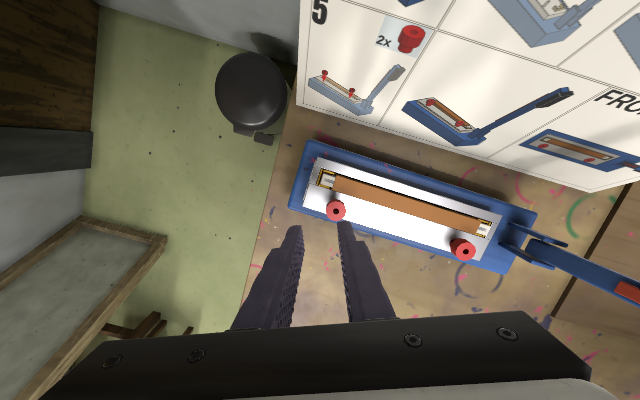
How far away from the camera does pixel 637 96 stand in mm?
198

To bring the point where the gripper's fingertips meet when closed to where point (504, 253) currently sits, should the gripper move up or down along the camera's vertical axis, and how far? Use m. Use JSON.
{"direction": "down", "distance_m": 0.037}

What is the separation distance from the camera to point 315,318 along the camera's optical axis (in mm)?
391

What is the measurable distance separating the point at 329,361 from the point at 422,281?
36.0 cm

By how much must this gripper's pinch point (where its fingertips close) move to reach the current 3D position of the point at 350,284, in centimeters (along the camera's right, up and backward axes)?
(1.3, -0.8, 9.5)

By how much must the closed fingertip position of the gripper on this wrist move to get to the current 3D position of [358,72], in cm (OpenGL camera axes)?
(3.8, 16.0, -3.8)

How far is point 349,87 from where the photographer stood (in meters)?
0.265

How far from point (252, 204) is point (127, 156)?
0.676 m

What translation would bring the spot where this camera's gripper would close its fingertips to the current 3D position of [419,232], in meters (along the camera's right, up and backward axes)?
(0.116, -0.007, -0.079)

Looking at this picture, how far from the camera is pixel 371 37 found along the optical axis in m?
0.207

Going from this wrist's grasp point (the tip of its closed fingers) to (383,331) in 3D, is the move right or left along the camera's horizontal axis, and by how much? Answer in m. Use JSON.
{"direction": "right", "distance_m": 0.017}

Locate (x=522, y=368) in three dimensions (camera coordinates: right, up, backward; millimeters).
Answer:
(45, -37, -54)

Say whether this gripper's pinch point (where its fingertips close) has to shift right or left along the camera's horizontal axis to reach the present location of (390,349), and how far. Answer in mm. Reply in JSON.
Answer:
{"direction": "right", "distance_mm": 17}

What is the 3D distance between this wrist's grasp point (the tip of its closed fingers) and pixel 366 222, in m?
0.094

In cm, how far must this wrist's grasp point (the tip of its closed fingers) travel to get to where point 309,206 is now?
7.9

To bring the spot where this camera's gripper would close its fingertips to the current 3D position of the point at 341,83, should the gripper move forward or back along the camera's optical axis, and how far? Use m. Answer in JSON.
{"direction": "forward", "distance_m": 0.057}

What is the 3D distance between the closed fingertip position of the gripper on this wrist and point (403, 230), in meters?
0.125

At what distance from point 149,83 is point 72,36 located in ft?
0.972

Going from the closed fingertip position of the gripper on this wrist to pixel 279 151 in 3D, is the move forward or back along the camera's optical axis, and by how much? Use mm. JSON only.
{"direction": "forward", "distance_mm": 128}

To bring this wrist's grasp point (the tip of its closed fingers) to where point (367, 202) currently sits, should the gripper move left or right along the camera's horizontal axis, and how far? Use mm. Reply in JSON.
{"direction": "right", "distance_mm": 54}
